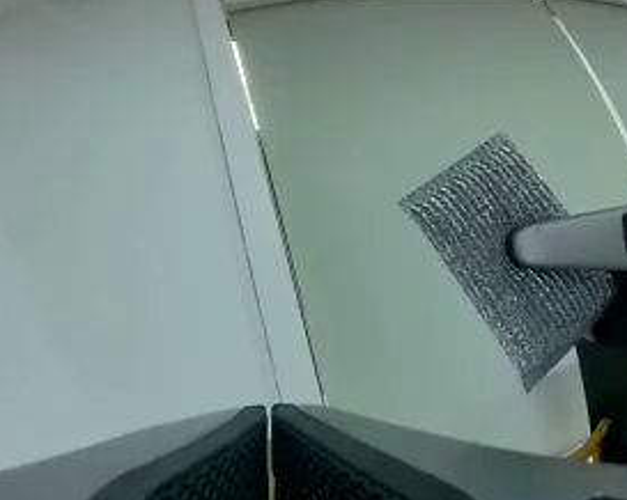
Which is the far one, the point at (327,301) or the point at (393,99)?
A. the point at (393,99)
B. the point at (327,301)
A
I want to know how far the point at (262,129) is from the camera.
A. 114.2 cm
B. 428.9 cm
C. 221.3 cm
A
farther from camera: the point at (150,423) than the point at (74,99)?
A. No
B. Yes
A
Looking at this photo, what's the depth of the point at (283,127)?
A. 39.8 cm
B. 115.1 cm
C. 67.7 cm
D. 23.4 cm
B
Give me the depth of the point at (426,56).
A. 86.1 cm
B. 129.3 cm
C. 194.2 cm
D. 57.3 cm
B
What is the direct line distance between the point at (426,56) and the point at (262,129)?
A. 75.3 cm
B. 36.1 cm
A
